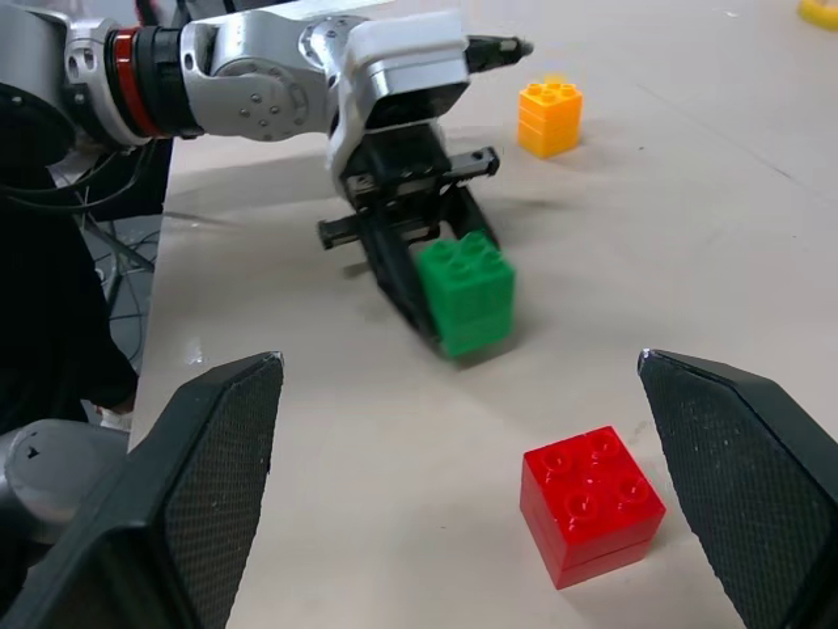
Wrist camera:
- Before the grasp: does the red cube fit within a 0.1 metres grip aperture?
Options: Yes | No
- Yes
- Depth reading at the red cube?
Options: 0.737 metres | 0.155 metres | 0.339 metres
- 0.155 metres
